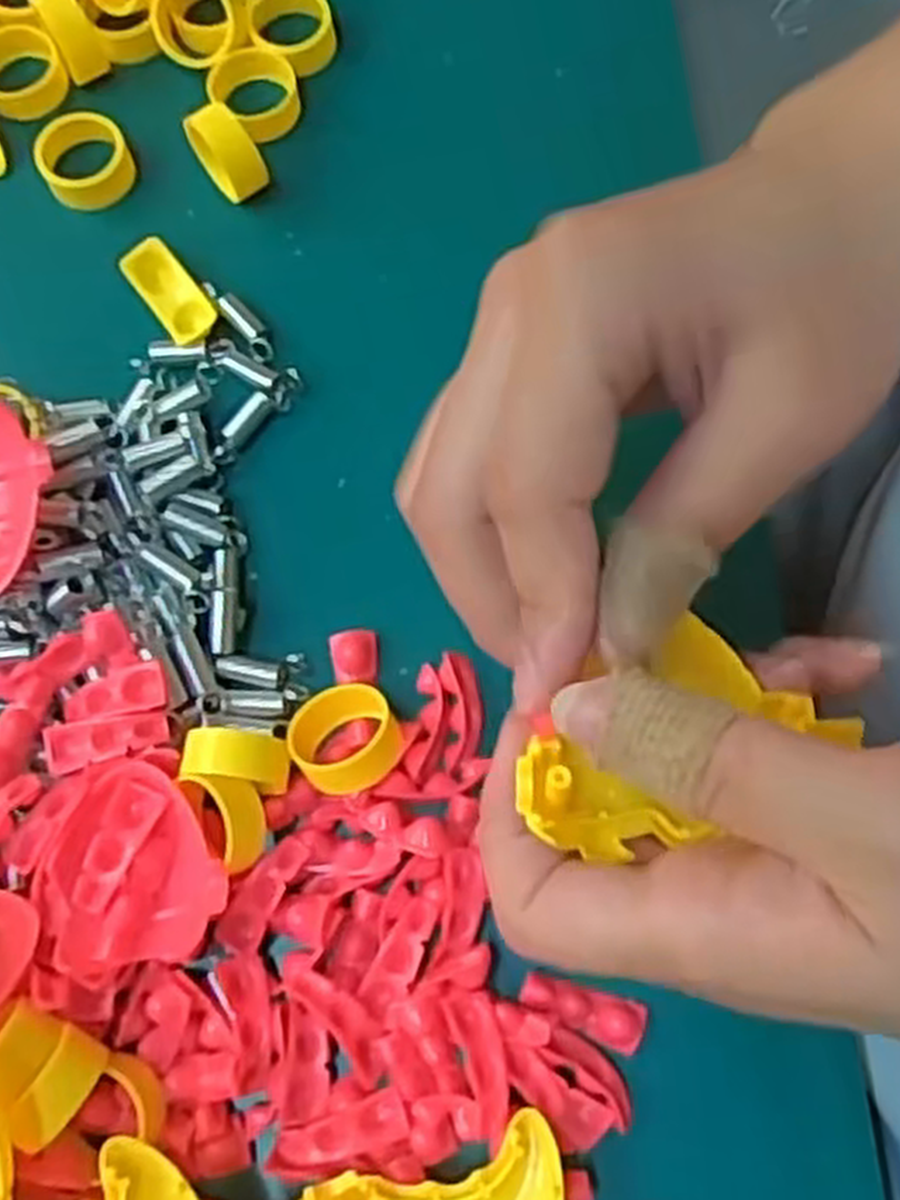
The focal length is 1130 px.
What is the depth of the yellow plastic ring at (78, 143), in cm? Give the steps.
Opposite edges: (33, 160), (135, 160)
Actual span ≈ 2.9 cm
Span in pixels = 135 − 33 = 102 px
Distance from the camera = focal length × actual span ÷ span in pixels = 1130 × 2.9 ÷ 102 = 32.1 cm
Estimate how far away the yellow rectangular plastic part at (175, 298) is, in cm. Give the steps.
Opposite edges: (135, 245), (205, 340)
Actual span ≈ 3.3 cm
Span in pixels = √((205 − 135)² + (340 − 245)²) = 118 px
Distance from the camera = focal length × actual span ÷ span in pixels = 1130 × 3.3 ÷ 118 = 31.6 cm
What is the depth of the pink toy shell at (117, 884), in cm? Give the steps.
Opposite edges: (125, 759), (125, 967)
Actual span ≈ 4.7 cm
Span in pixels = 967 − 759 = 208 px
Distance from the camera = focal length × actual span ÷ span in pixels = 1130 × 4.7 ÷ 208 = 25.5 cm
